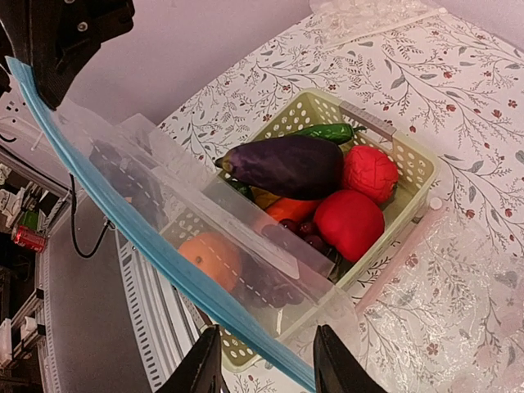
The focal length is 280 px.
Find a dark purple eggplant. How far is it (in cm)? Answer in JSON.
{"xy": [295, 167], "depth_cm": 28.7}
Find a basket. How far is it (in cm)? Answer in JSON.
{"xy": [313, 106], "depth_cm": 36.9}
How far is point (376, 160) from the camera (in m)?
0.285
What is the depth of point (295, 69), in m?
0.512
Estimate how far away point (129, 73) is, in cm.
56.3
